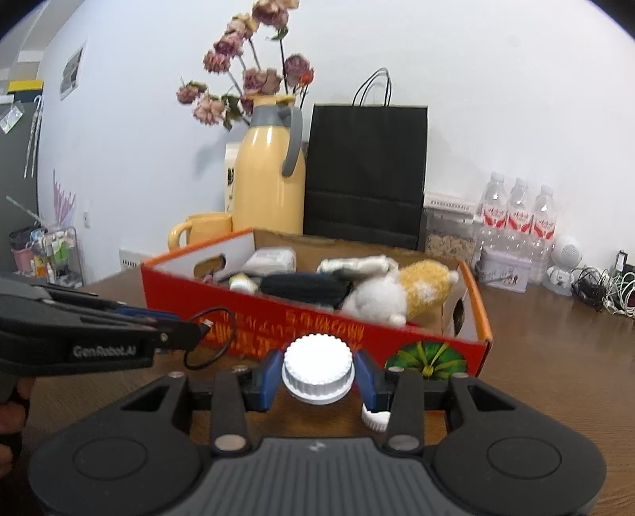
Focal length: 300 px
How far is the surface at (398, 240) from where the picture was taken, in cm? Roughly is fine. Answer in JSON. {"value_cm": 57}
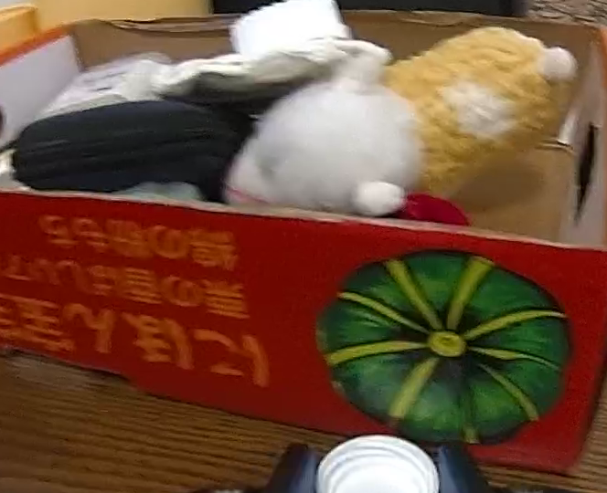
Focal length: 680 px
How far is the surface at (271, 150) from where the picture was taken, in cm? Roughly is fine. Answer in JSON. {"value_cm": 20}
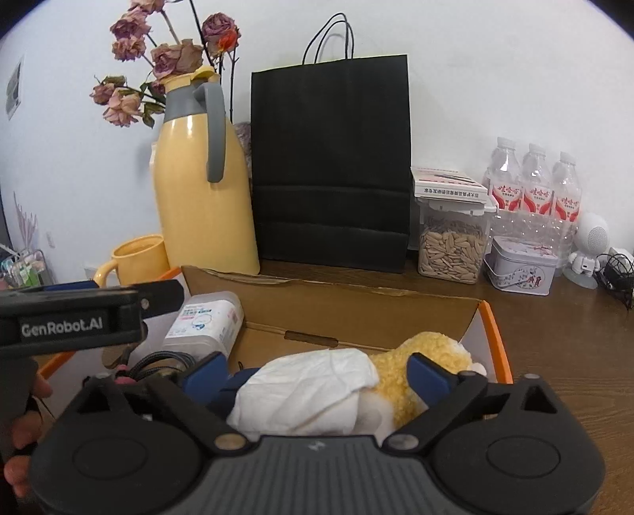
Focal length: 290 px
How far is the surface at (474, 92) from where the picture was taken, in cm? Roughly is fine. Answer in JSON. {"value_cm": 37}
